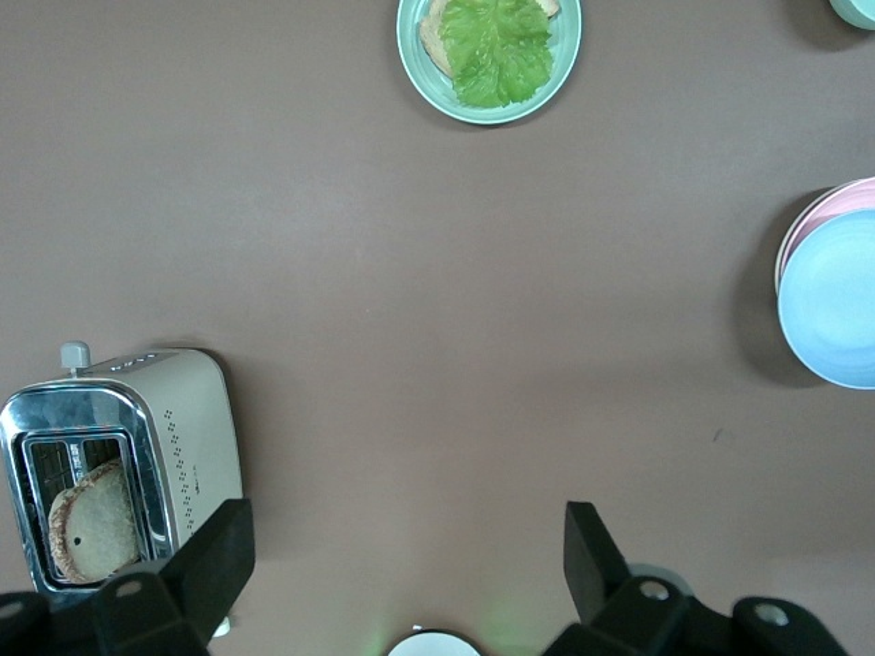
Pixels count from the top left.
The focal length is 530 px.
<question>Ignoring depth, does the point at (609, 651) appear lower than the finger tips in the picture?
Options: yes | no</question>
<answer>yes</answer>
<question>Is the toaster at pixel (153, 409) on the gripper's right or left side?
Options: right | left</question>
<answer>left</answer>
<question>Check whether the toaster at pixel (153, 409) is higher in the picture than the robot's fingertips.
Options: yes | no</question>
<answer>yes</answer>
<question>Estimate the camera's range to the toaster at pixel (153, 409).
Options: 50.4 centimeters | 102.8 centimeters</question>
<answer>50.4 centimeters</answer>
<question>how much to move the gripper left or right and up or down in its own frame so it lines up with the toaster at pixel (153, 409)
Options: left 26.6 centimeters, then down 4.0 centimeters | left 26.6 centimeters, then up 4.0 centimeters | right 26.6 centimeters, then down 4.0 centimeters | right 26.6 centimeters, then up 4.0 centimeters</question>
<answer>left 26.6 centimeters, then down 4.0 centimeters</answer>
